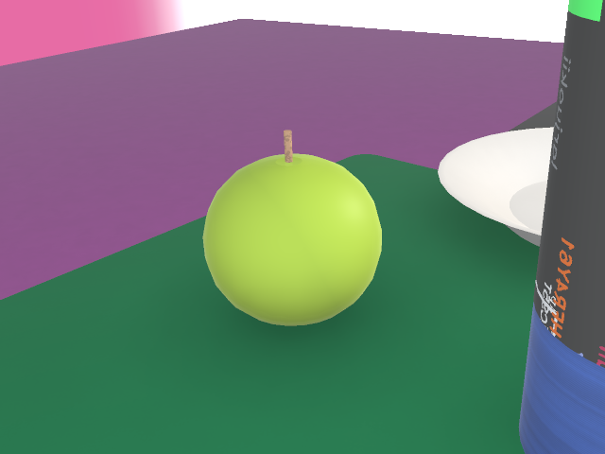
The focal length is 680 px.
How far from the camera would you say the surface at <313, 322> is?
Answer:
8.8 inches
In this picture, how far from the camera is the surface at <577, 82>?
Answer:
5.3 inches
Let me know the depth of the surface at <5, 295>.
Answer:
67.8 inches
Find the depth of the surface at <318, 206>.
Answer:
8.1 inches
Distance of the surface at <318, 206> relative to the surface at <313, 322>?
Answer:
1.6 inches
